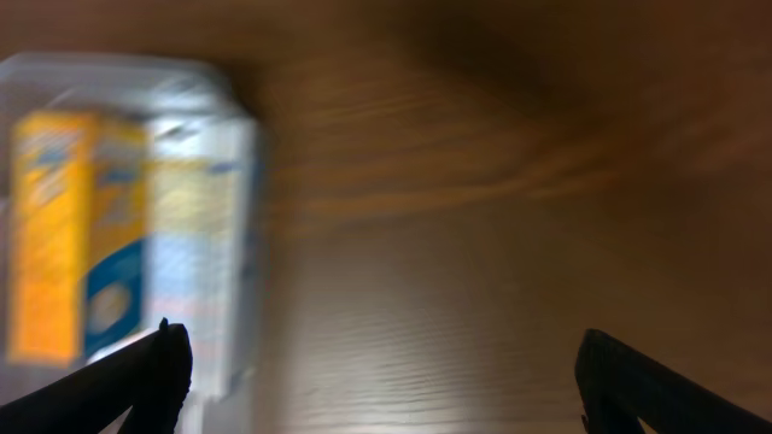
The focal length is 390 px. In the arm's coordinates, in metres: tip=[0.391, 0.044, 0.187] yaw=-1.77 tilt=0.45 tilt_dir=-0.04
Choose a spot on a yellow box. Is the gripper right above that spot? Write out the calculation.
Yellow box: at (81, 150)
Spot straight below the gripper: (404, 266)
Error right in the image ~ -0.181 m
Error up in the image ~ 0.073 m
Image right, in the arm's axes = (cos(yaw), sin(yaw)) = (cos(-1.77), sin(-1.77)) = (-0.198, -0.980)
Image up, in the arm's axes = (-sin(yaw), cos(yaw)) = (0.980, -0.198)
Move = error right * image right + error up * image up = -0.181 * (-0.198, -0.980) + 0.073 * (0.980, -0.198) = (0.107, 0.163) m
New position = tip + move = (0.391, 0.044) + (0.107, 0.163) = (0.498, 0.207) m
Length of the move = sqrt(0.107**2 + 0.163**2) = 0.195 m
Lined up (within 0.02 m)? 0.195 >= 0.02, so no
